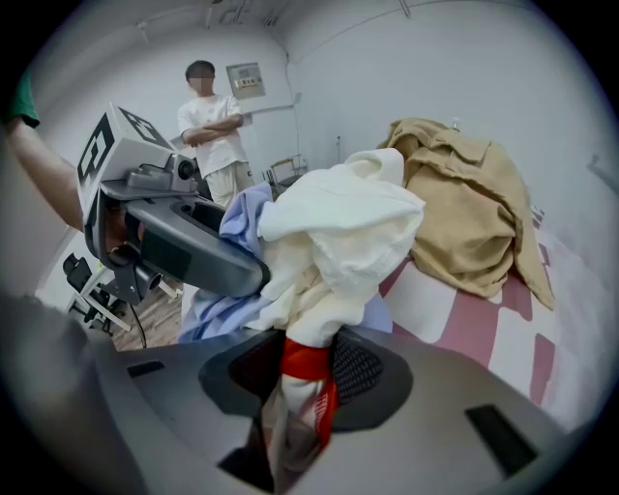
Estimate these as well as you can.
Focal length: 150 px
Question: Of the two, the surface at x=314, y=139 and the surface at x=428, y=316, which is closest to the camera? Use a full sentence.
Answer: In the depth comparison of the surface at x=314, y=139 and the surface at x=428, y=316, the closer one is the surface at x=428, y=316.

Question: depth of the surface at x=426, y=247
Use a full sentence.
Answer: The camera is separated from the surface at x=426, y=247 by 6.4 inches.

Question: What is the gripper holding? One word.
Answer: Cloth

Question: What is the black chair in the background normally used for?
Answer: It is normally used for sitting on.

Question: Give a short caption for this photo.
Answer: Grippers handling clothes as someone watches

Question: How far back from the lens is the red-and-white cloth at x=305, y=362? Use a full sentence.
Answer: The image puts the red-and-white cloth at x=305, y=362 at a depth of 3.0 inches.

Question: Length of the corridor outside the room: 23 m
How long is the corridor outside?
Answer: The corridor outside is 23 m long.

